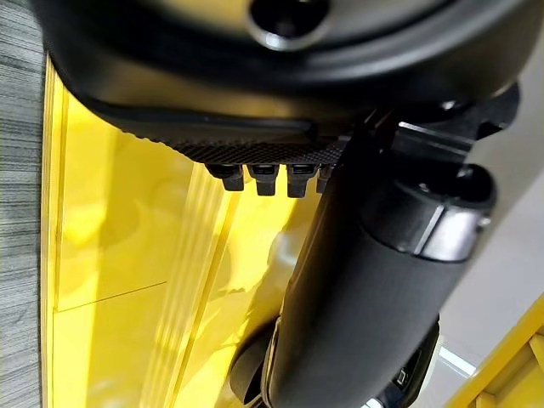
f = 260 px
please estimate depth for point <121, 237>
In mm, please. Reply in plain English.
I'd say 595 mm.

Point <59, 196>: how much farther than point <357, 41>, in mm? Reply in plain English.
Point <59, 196> is 435 mm farther back.

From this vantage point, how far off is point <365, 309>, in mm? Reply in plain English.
About 62 mm from the camera.

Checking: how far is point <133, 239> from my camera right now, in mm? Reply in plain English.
I'd estimate 619 mm.

